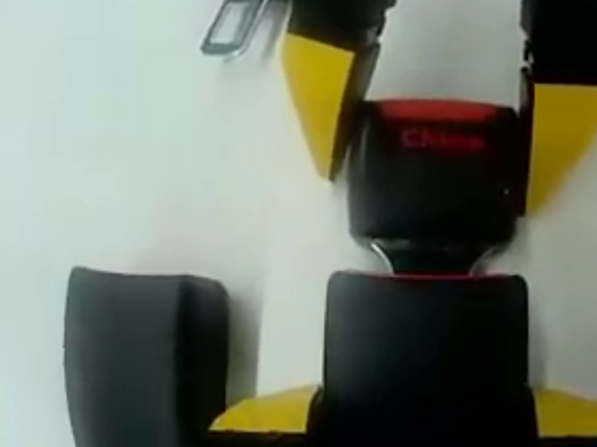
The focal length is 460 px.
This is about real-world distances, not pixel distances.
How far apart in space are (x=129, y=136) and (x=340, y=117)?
0.333 feet

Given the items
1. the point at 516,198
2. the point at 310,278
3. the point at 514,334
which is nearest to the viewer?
the point at 514,334

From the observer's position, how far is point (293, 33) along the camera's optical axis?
11.6 centimetres

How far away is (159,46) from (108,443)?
0.164 metres

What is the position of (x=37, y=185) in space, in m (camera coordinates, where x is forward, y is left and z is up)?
(0.190, 0.125, 0.013)

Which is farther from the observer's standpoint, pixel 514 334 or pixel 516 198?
pixel 516 198

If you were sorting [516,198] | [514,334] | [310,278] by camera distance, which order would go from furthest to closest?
1. [310,278]
2. [516,198]
3. [514,334]

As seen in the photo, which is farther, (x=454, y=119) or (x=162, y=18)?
(x=162, y=18)

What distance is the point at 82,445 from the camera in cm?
12.3

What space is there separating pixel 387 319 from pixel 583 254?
73mm

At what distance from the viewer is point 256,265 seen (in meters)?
0.151

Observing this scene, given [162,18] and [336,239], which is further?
[162,18]

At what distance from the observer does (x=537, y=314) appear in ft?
0.404

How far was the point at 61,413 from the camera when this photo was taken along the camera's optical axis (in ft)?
0.511

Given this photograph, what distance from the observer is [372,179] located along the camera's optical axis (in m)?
0.122

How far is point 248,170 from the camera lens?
163mm

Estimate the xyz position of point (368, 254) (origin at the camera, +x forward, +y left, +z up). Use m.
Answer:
(0.143, -0.022, -0.010)

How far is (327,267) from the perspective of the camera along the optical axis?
14.5cm

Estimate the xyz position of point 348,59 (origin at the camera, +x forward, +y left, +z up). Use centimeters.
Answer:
(11.4, -1.2, 4.3)

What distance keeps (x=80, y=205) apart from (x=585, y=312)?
19.3 centimetres

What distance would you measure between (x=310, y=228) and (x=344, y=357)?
5.6cm

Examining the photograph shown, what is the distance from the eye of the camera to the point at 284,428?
0.302 feet

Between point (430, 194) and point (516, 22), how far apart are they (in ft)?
0.319
